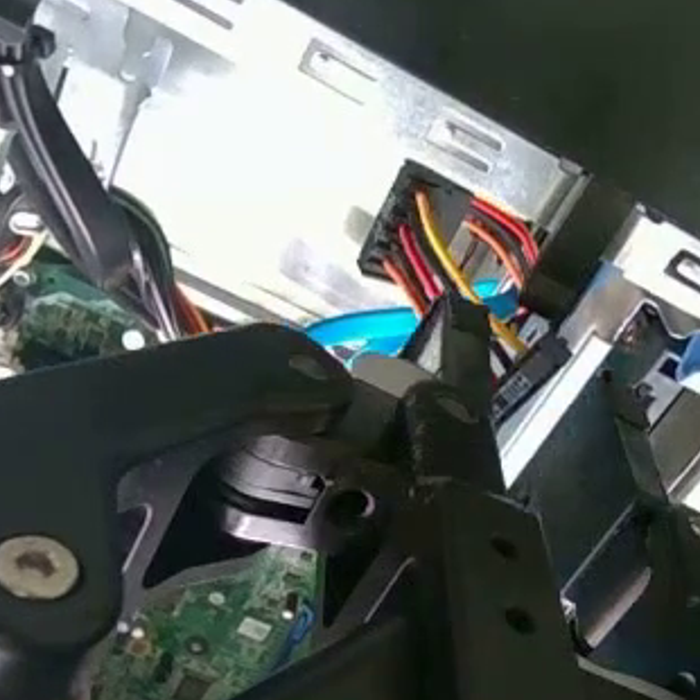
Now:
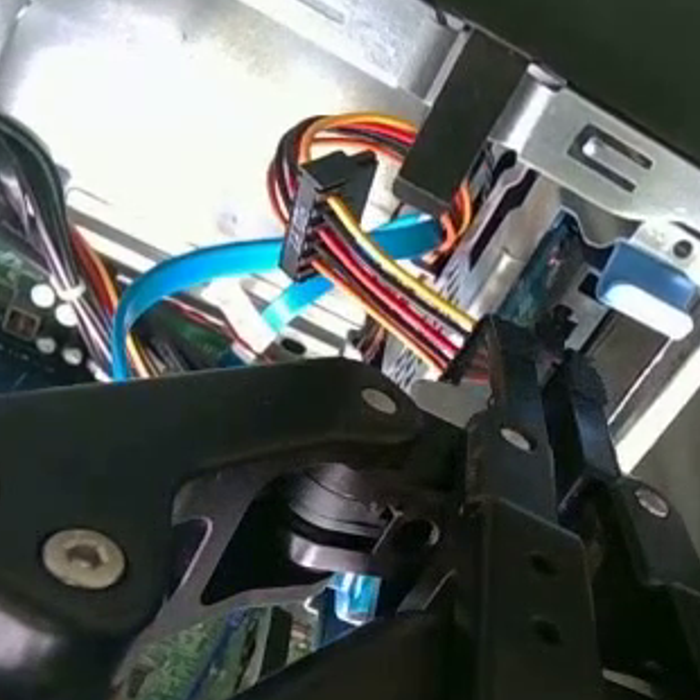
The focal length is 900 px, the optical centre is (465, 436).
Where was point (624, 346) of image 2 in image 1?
[694, 416]
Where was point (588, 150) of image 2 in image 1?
[680, 269]
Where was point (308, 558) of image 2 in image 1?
moved
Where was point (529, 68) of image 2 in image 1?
[636, 206]
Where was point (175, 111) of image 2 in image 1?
[255, 172]
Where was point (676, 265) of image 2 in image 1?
out of view
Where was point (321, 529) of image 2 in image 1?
moved
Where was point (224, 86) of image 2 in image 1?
[302, 150]
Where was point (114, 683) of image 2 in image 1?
on the gripper
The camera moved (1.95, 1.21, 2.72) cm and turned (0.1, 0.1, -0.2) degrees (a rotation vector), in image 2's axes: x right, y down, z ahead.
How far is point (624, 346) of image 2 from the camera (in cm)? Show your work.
Match in image 1: (694, 416)
Lens distortion: small
With the camera's turn undone = (694, 416) rotated by (-0.1, -0.1, 0.2) degrees = (692, 418)
Parallax in y = 418 − 346 = 72 px
Pixels from centre = 418 − 436 = -18 px
Depth = (focal length × move down − pixels from centre × move ahead) ÷ parallax = (900 × 1.21 − (-18) × 2.72) ÷ 72 = (1089 − (-48.96)) ÷ 72 = 1137.96 ÷ 72 = 15.8 cm
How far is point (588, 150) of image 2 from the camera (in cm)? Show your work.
Match in image 1: (680, 269)
Lens distortion: small
With the camera's turn undone = (680, 269) rotated by (-0.1, -0.1, 0.2) degrees = (679, 271)
Parallax in y = 271 − 150 = 121 px
Pixels from centre = 271 − 436 = -165 px
Depth = (focal length × move down − pixels from centre × move ahead) ÷ parallax = (900 × 1.21 − (-165) × 2.72) ÷ 121 = (1089 − (-448.8)) ÷ 121 = 1537.8 ÷ 121 = 12.7 cm
